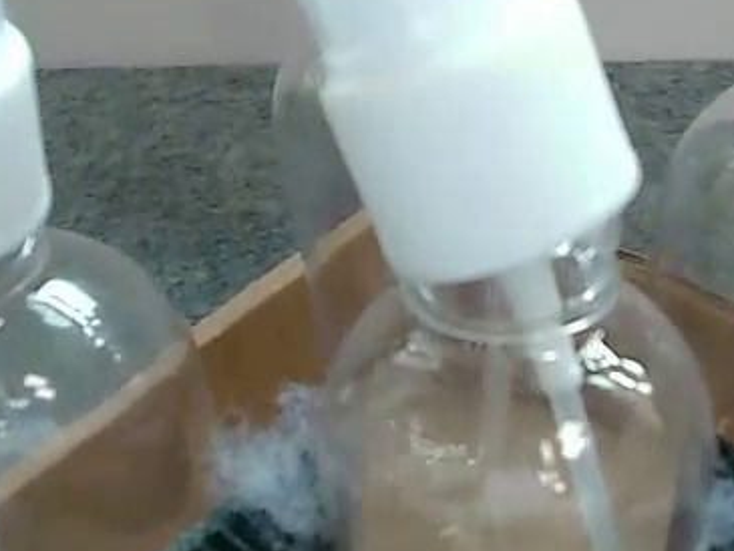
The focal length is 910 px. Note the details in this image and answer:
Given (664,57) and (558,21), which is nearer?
(558,21)

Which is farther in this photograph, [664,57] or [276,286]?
[664,57]

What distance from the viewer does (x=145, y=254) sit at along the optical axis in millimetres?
252

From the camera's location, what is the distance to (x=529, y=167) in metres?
0.065

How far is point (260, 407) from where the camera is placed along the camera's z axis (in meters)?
0.185

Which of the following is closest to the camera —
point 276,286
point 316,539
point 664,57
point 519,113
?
point 519,113

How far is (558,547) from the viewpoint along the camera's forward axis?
3.28 inches

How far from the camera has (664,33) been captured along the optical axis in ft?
0.992

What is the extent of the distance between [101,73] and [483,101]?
293 mm

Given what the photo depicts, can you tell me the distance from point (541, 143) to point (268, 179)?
0.211 m

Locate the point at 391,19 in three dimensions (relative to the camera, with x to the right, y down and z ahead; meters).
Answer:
(0.002, -0.018, 0.064)

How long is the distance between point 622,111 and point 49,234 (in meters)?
0.213

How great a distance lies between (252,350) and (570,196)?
0.388ft

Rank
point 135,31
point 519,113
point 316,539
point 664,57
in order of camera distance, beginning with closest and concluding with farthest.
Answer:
point 519,113 → point 316,539 → point 664,57 → point 135,31

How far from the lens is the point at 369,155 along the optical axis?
0.069m

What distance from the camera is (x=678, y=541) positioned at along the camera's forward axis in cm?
8.7

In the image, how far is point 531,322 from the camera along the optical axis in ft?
0.248

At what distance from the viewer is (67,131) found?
30.5cm

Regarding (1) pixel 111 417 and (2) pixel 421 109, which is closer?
(2) pixel 421 109

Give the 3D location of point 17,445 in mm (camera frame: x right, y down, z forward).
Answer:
(-38, 19, 100)

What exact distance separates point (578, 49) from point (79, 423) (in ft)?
0.224

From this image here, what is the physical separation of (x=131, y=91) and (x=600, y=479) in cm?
27.1

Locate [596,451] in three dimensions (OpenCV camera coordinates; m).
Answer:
(0.021, 0.016, 0.081)
